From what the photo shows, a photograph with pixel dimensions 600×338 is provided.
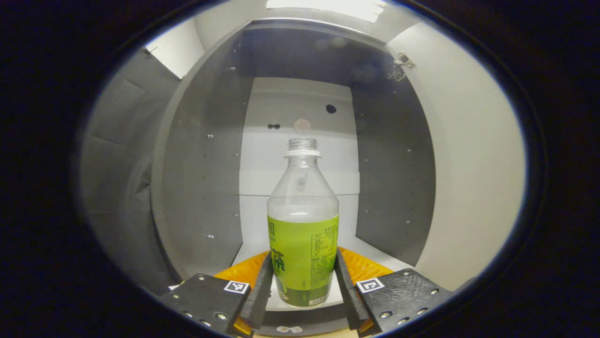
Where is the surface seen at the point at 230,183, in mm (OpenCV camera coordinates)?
(-159, 34, 314)

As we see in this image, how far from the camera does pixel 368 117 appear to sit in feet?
1.32

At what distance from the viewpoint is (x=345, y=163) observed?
1.518 ft

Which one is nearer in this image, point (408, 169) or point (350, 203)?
point (408, 169)

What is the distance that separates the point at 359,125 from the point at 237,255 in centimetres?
57.5

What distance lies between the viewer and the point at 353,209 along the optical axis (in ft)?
1.49

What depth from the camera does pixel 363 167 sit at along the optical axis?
1.442ft

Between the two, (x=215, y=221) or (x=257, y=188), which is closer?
(x=215, y=221)

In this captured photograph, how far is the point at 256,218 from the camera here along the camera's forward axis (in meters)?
0.40

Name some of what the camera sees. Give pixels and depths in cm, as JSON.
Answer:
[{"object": "open cabinet", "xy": [206, 178], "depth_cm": 19.1}, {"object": "single bottle", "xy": [303, 234], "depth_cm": 9.1}]

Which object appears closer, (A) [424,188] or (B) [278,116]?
(A) [424,188]

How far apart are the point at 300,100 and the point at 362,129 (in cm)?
23.8

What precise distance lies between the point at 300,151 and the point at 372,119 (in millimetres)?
374

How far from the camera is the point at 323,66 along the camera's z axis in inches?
14.74

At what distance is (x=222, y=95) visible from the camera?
208mm

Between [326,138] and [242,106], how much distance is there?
0.28 m

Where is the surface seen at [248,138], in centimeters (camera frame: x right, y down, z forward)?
(-15.4, -10.8, 41.6)

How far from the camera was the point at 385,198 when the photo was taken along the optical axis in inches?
12.98
